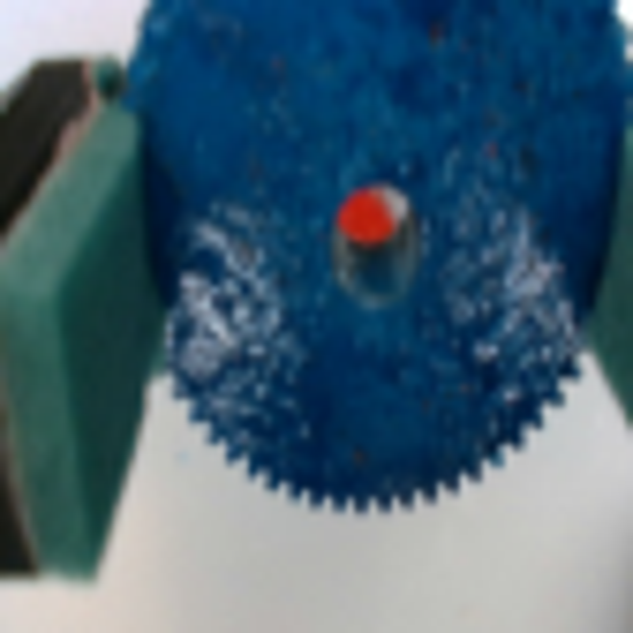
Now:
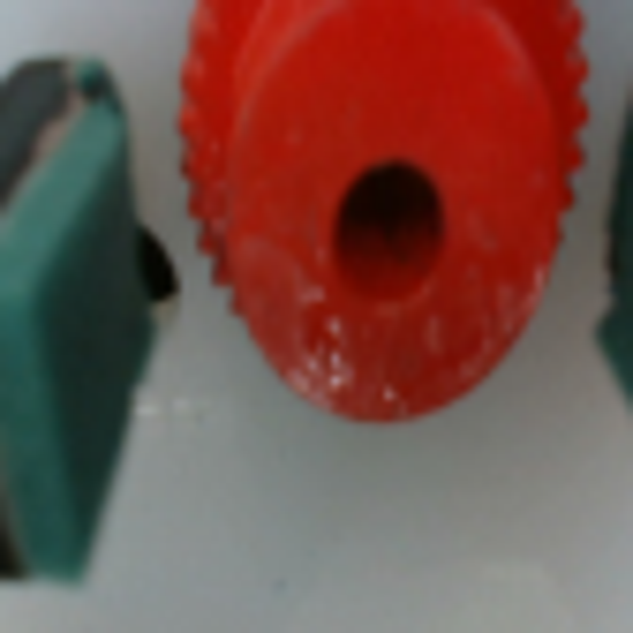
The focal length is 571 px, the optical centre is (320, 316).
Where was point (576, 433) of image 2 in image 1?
out of view
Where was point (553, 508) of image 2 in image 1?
out of view
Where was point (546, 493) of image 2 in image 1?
out of view
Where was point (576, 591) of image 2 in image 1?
out of view
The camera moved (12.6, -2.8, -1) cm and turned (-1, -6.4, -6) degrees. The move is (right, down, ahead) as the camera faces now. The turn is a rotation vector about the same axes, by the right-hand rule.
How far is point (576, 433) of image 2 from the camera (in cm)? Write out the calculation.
In image 1: out of view, so can't triangulate
Depth by eye ≈ 35.4 cm
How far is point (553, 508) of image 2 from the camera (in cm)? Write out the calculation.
In image 1: out of view, so can't triangulate
Depth by eye ≈ 37.2 cm
